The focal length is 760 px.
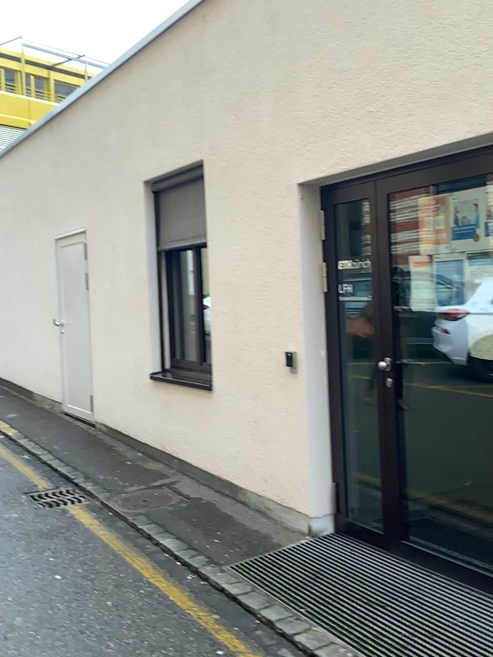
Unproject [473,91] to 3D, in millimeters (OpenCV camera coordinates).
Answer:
(1005, -1052, 3317)

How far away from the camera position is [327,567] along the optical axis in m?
4.16

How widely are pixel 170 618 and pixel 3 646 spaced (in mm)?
768

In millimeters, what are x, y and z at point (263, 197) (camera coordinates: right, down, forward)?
(108, -843, 4860)

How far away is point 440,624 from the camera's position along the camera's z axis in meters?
3.45

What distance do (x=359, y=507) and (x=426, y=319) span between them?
1.29m

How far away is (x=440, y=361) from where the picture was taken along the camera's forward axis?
3904 mm

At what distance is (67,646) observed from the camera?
11.2 feet

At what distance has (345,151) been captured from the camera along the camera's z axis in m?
4.12

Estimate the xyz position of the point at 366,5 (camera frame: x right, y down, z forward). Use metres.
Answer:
(0.63, -1.69, 3.89)

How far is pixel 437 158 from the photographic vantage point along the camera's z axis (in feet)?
12.3

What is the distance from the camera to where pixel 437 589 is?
3.76 metres

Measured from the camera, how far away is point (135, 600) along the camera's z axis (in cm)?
391

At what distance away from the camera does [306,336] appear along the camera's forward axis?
15.4 feet
